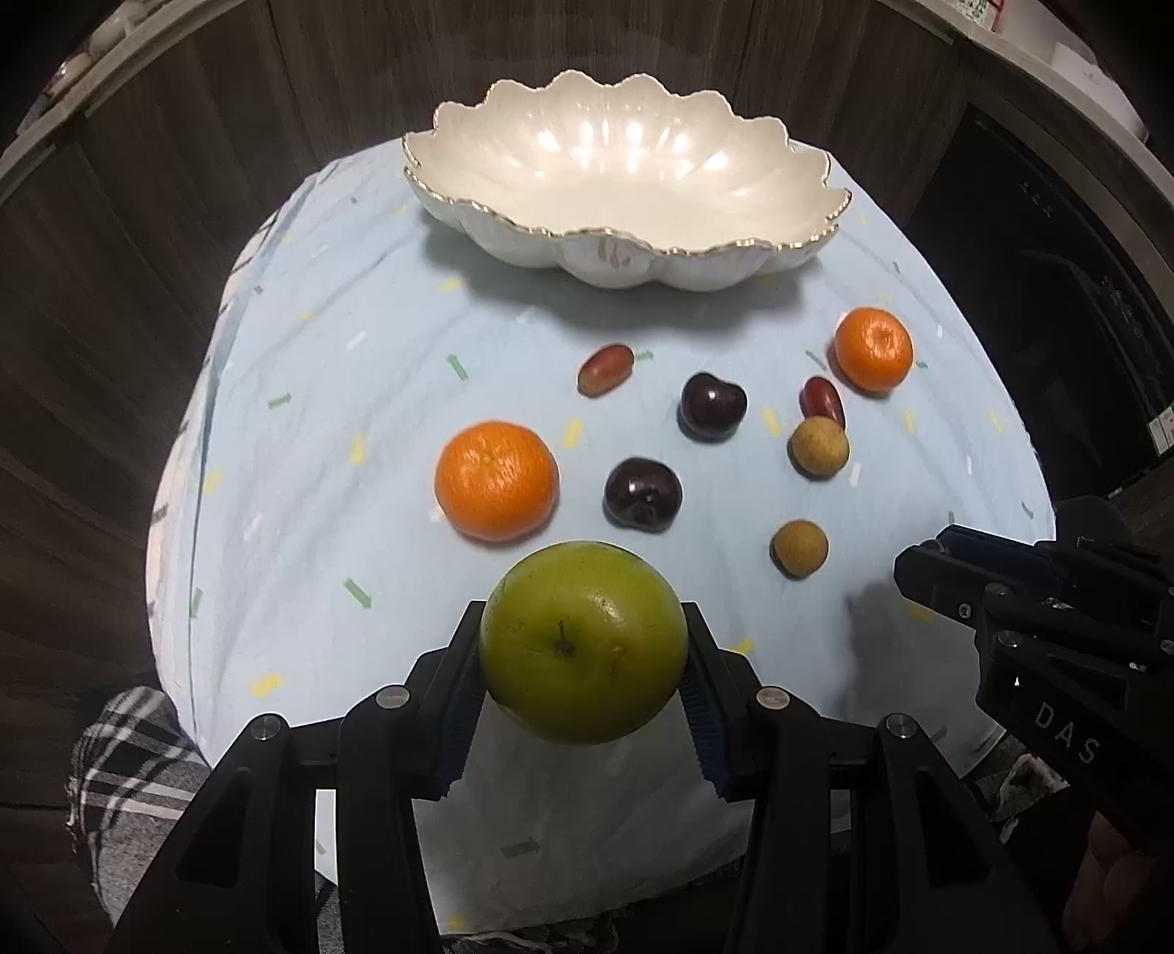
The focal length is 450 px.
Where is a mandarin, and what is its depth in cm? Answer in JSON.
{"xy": [495, 485], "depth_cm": 15.4}
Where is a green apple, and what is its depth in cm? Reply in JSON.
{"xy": [585, 634], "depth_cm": 8.6}
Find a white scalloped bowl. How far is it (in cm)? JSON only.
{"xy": [629, 183], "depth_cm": 28.0}
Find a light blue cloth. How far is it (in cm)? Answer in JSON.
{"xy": [307, 564], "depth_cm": 16.8}
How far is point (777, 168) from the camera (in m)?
0.251
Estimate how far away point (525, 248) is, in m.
0.186
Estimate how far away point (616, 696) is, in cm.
8.3
